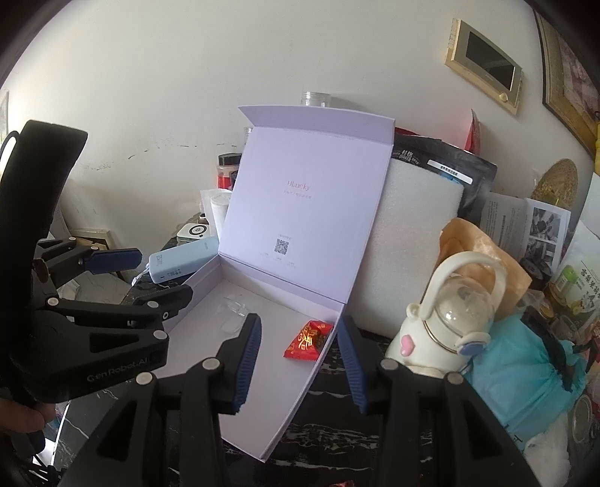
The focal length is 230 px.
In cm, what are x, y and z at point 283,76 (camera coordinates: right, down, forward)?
(-3.2, -38.3, 37.0)

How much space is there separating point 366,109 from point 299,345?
460 millimetres

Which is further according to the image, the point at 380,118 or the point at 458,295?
the point at 380,118

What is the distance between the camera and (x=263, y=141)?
0.330m

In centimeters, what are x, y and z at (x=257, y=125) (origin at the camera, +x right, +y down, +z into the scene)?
(-6.7, -21.9, 32.8)

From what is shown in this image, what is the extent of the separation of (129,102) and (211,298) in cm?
60.0

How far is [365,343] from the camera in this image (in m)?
0.091

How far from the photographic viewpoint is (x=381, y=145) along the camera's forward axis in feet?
0.871

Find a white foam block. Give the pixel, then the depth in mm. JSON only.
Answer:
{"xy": [420, 232], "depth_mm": 267}

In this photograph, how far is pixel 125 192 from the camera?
0.573 meters

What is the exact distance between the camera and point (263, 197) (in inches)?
13.14

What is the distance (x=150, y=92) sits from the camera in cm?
38.8

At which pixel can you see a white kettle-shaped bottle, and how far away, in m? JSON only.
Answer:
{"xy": [446, 322], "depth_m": 0.177}

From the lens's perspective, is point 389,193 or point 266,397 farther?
point 389,193

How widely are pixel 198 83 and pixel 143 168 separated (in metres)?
0.295

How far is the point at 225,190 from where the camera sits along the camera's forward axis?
1.344 feet

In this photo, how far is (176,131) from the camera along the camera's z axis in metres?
0.456

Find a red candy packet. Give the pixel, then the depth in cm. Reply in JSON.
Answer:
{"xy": [308, 340], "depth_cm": 28.2}

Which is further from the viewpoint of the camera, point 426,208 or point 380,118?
point 426,208

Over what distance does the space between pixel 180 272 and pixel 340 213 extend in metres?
0.307
